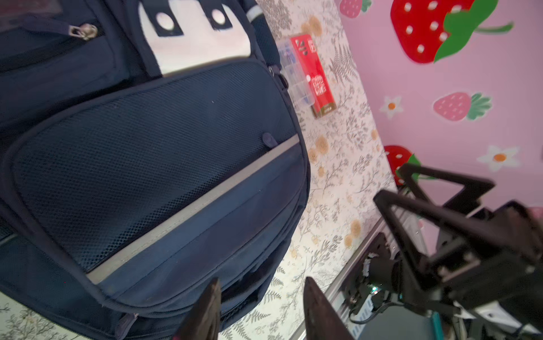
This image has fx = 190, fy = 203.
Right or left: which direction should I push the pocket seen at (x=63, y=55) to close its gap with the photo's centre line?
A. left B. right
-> B.
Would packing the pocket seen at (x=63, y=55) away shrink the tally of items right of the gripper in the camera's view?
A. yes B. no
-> B.
